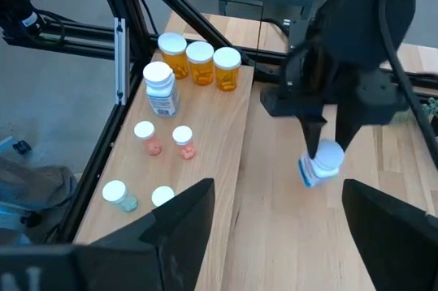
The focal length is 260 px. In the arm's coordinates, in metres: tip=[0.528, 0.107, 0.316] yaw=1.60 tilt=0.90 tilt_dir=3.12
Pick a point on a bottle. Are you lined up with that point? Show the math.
Bottle: at (320, 165)
Going straight down, the gripper lands at: (247, 267)
Gap right in the picture ~ 0.092 m
Gap up in the picture ~ 0.114 m
Picture right, in the arm's axes = (cos(yaw), sin(yaw)) = (cos(1.60), sin(1.60)) = (-0.029, 1.000)
Picture up, in the arm's axes = (-sin(yaw), cos(yaw)) = (-1.000, -0.029)
Move = gap right * picture right + gap up * picture up = 0.092 * (-0.029, 1.000) + 0.114 * (-1.000, -0.029) = (-0.117, 0.089) m
Target = tip + move = (0.528, 0.107) + (-0.117, 0.089) = (0.411, 0.196) m
Length of the move = sqrt((-0.117)**2 + 0.089**2) = 0.147 m
Lined up (within 0.02 m)? 0.147 >= 0.02, so no
